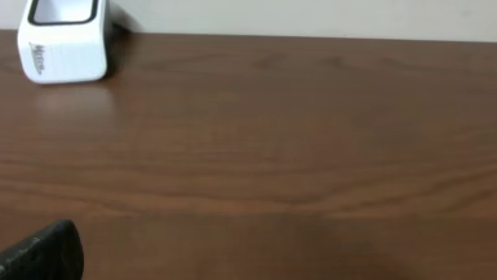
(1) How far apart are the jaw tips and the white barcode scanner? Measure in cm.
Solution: 44.3 centimetres.
